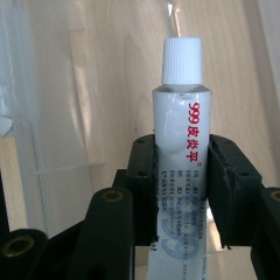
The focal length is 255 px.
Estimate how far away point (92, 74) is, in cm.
22.2
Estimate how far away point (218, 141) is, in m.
0.097
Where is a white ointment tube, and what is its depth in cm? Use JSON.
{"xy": [181, 153], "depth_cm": 9.1}
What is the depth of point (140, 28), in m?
0.226
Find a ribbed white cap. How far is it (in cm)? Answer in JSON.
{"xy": [181, 60], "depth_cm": 8.9}
